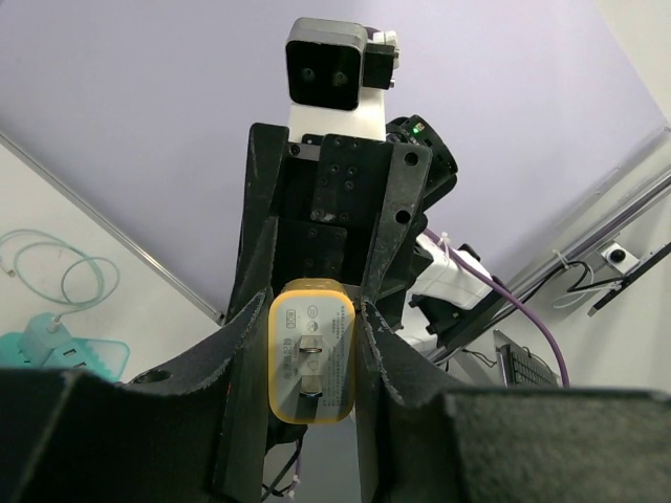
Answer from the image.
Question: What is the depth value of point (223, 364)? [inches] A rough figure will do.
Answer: That's 3 inches.

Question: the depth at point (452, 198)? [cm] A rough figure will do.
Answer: About 81 centimetres.

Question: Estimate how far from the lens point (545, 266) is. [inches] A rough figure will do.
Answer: 31 inches from the camera.

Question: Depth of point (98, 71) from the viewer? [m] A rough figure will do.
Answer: It's about 0.72 metres away.

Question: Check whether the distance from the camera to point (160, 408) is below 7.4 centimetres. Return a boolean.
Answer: true

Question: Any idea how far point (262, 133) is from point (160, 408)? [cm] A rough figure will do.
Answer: roughly 21 centimetres

